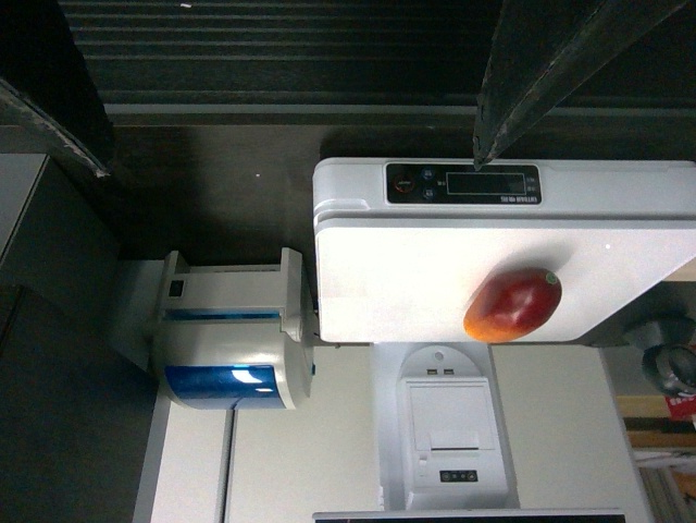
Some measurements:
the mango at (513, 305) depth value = 0.390 m.
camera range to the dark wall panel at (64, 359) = 0.324 m.
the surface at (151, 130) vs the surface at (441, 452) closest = The surface at (151, 130).
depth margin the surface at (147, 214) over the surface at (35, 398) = 0.197 m.
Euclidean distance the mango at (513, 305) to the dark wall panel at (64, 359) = 0.367 m.
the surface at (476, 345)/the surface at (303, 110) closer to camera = The surface at (303, 110).
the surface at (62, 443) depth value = 0.321 m.
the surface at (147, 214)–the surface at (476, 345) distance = 0.507 m.
